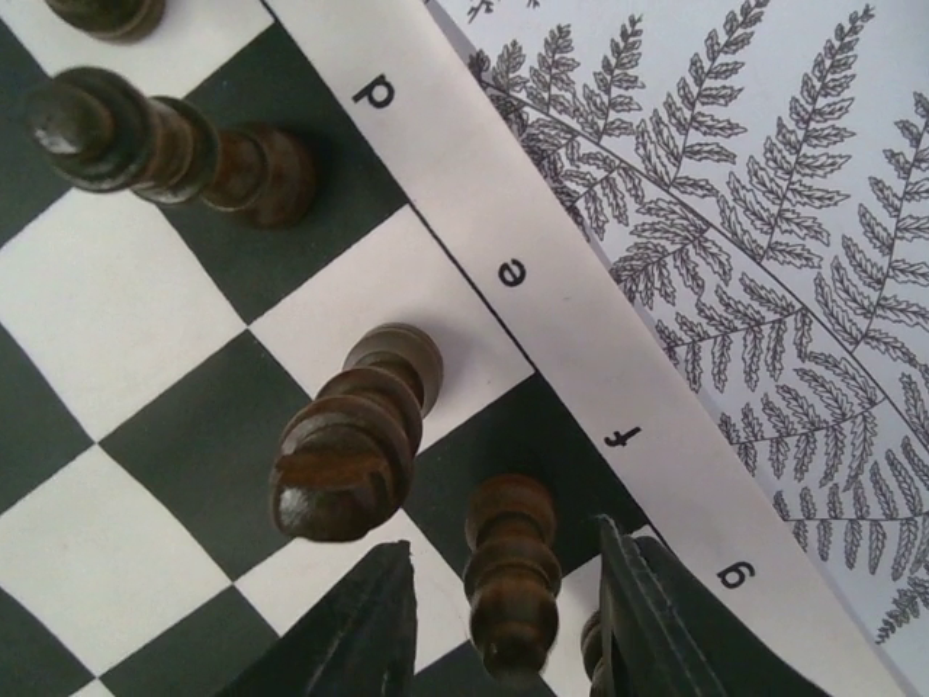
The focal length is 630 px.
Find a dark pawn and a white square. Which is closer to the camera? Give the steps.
Dark pawn: pixel (122, 141), depth ≈ 6.3 cm
White square: pixel (87, 551), depth ≈ 12.1 cm
Compare the depths: 6.3 < 12.1
Closer: dark pawn
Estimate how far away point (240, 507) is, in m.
0.119
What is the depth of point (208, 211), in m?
0.108
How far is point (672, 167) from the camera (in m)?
0.108
